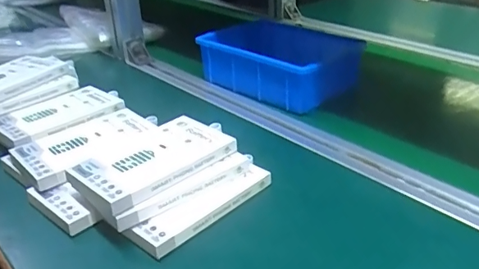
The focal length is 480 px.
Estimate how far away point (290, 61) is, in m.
0.626
